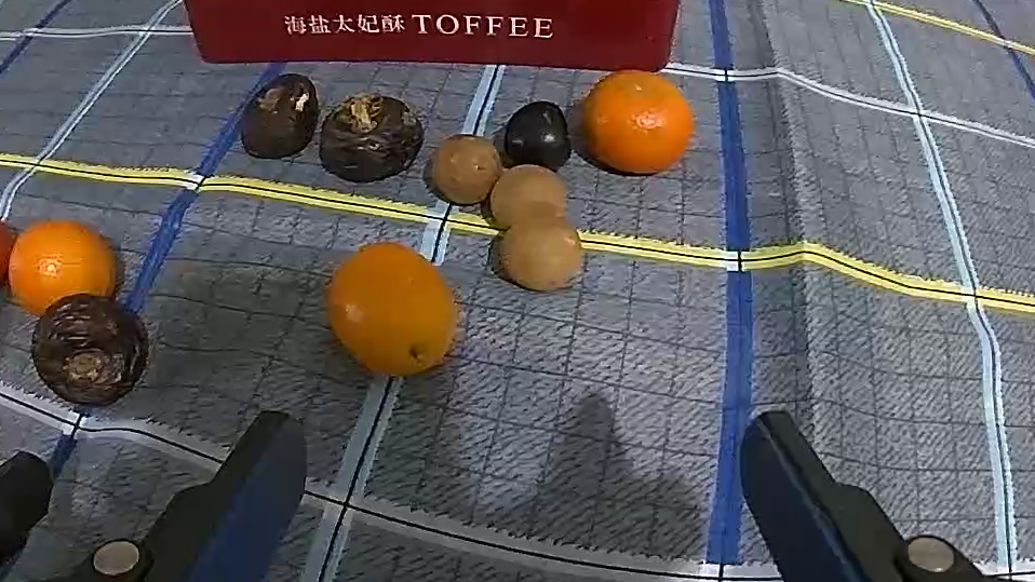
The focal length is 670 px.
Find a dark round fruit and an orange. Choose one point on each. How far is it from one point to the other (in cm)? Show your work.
Dark round fruit: at (86, 346), depth ≈ 17.1 cm
Orange: at (387, 301), depth ≈ 17.9 cm
Difference across the image ≈ 9.8 cm
Depth difference = 17.9 − 17.1 = 0.8 cm
Distance = √(difference across the image² + depth difference²) = √(9.8² + 0.8²) = 9.8 cm
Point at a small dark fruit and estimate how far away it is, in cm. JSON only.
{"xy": [537, 136], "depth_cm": 23.6}
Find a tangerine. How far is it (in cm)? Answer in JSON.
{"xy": [56, 257], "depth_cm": 17.7}
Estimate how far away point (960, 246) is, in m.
0.23
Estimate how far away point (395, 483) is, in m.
0.17
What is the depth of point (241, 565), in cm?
8.0
